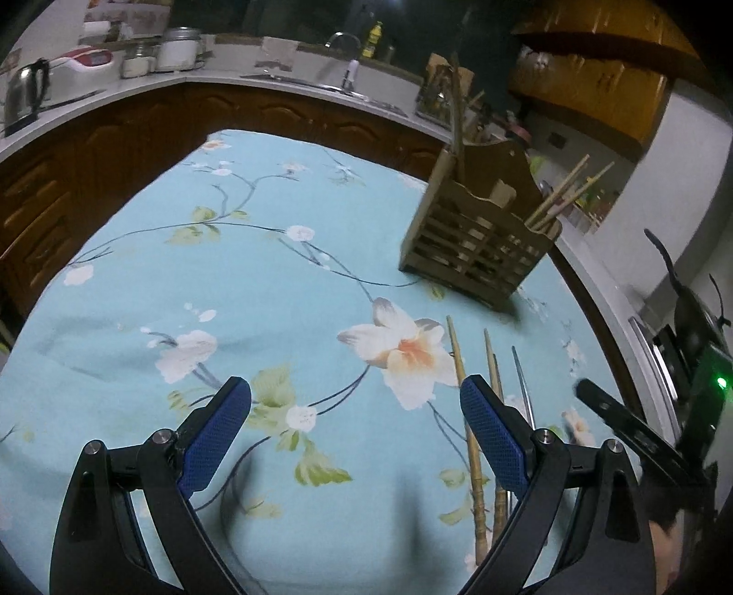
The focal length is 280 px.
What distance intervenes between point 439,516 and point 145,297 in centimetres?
26.8

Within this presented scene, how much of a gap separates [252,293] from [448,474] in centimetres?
20.7

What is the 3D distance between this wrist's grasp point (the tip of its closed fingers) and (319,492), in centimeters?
8.0

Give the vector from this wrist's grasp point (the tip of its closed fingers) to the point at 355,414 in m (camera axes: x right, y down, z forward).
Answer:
(0.002, 0.042, 0.050)

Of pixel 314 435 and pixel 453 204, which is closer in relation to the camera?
pixel 314 435

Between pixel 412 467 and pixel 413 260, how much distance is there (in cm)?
21.0

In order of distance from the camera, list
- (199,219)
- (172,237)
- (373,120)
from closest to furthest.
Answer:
(172,237) → (199,219) → (373,120)

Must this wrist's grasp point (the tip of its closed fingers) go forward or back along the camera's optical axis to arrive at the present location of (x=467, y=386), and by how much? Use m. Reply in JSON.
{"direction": "back", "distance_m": 0.024}

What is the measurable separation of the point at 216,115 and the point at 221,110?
1.49 inches

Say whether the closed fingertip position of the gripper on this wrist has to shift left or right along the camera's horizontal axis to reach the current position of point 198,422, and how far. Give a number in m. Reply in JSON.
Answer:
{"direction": "left", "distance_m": 0.049}

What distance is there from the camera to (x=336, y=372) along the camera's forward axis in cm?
19.8

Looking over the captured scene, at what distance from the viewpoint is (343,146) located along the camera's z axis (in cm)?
113.8

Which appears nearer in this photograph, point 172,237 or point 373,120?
point 172,237

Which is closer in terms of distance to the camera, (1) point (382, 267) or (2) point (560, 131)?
(1) point (382, 267)

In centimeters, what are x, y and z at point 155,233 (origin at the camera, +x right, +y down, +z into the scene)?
(-19.6, -6.7, 22.6)

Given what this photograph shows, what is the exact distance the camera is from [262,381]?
6.85 inches

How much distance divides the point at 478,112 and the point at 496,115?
10.20 inches

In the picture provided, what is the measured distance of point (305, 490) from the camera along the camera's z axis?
0.443ft

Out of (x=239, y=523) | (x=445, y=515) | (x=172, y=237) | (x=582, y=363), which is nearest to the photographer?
(x=239, y=523)

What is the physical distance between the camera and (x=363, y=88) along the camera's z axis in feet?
4.33

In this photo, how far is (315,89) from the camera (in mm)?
972

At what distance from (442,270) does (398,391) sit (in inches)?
6.12

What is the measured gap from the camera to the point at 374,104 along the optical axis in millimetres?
1194

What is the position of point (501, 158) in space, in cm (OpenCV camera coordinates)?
(16.7, -16.0, 25.7)

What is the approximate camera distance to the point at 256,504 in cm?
12.0

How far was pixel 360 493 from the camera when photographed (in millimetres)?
143

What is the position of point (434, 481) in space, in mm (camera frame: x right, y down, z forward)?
(56, 124, 160)
